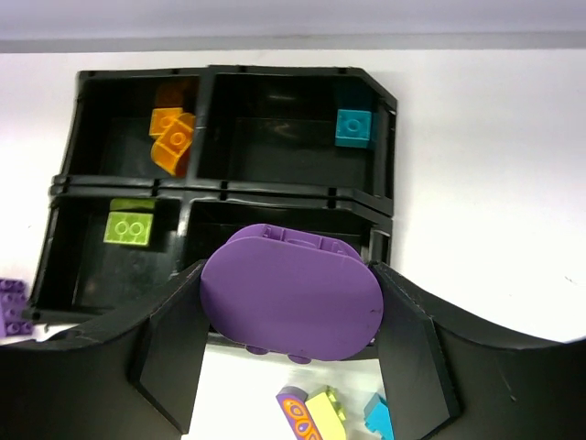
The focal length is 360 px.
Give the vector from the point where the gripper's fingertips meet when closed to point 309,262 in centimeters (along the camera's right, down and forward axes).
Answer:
(0.6, -0.7, -3.7)

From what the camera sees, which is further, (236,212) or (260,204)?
(236,212)

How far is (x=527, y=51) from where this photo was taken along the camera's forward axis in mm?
379

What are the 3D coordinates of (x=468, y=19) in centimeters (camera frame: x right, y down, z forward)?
(19.1, -21.2, 38.0)

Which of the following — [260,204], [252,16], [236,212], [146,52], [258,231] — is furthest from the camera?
[146,52]

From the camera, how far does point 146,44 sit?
461mm

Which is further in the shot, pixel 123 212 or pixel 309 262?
pixel 123 212

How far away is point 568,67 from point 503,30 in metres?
0.076

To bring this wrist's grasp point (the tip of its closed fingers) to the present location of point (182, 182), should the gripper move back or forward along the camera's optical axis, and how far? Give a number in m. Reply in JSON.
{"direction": "forward", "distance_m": 0.161}

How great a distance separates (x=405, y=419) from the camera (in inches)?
3.85

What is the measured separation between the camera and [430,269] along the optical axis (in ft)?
1.111

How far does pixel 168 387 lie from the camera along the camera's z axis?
3.75 inches

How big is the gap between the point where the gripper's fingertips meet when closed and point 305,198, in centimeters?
14.6

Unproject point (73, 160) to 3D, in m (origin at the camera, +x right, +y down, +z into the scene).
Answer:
(-0.229, -0.061, 0.379)

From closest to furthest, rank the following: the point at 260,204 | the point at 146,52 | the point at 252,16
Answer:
1. the point at 260,204
2. the point at 252,16
3. the point at 146,52

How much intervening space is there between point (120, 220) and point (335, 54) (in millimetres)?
298

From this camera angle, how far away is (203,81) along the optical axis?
0.328 m

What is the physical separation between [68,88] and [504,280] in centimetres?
54.2

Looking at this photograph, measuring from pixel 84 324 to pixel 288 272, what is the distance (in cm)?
5.6

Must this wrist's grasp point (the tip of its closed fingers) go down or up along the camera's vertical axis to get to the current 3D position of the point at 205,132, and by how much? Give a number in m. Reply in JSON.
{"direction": "up", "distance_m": 0.096}

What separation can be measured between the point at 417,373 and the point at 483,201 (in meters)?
0.309

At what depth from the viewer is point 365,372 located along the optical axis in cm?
32.4

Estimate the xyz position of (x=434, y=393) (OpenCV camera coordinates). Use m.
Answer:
(0.031, 0.037, 0.076)

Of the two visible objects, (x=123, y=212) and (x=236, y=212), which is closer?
(x=236, y=212)

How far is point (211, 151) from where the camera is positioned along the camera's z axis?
0.331m

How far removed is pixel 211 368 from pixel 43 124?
14.37 inches

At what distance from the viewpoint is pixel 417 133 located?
0.374m
